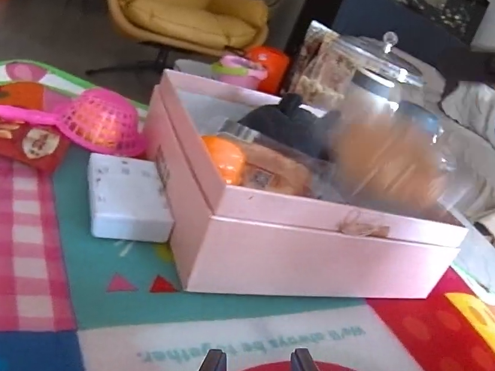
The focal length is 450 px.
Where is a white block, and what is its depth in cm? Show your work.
Location: (127, 194)
Endpoints: (89, 195), (167, 201)
Apparent size = √((167 - 89)² + (201 - 195)²) = 78 px
Physical size ≈ 4.9 cm
Depth = focal length · physical size / apparent size = 450 · 4.9 / 78 = 28.3 cm
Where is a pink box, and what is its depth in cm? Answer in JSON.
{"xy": [236, 240], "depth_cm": 23.2}
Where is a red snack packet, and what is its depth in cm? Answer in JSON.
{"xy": [37, 146], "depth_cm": 28.1}
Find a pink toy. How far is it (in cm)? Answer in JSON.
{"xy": [100, 121], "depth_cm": 31.5}
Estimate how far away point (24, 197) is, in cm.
25.7
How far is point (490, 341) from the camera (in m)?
0.325
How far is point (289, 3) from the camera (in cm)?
353.2
